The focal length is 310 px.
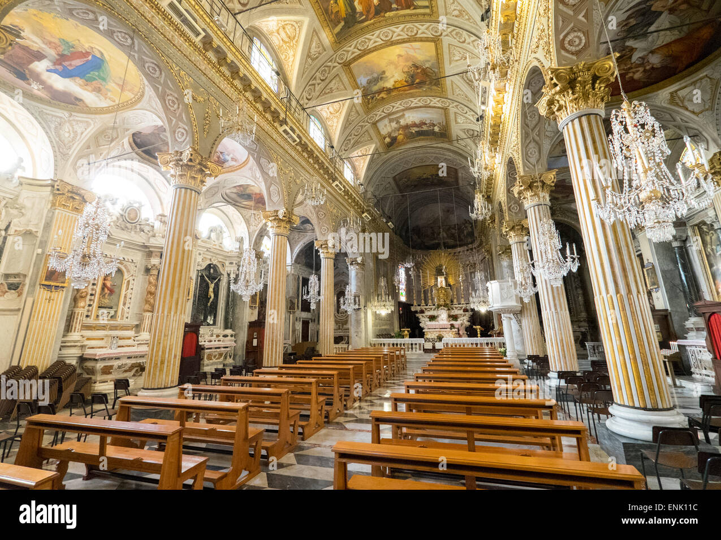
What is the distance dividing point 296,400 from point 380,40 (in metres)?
11.9

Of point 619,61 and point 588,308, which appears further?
point 588,308

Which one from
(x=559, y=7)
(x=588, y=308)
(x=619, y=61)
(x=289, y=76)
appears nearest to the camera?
(x=559, y=7)

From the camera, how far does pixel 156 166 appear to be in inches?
445

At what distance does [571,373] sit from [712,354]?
3.85 metres

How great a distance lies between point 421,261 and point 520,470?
23.1 meters

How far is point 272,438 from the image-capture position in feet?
13.2

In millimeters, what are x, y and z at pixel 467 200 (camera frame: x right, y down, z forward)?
(8087, -5291, 23366)

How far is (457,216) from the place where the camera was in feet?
81.2

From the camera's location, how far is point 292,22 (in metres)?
9.35

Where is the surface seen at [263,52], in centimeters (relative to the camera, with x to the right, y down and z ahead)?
(-288, -648, 914)

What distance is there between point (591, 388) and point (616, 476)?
3.63 metres

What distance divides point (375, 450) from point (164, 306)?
536 centimetres

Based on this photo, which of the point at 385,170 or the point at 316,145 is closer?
the point at 316,145

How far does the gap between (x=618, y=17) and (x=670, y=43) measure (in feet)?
6.17

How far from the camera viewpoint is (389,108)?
46.4 ft

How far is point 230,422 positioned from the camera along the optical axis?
166 inches

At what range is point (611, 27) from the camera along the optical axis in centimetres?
464

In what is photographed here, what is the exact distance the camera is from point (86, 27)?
251 inches

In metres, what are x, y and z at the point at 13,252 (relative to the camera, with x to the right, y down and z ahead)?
(-8.91, -0.44, 7.85)

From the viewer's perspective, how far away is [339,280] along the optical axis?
2183 centimetres
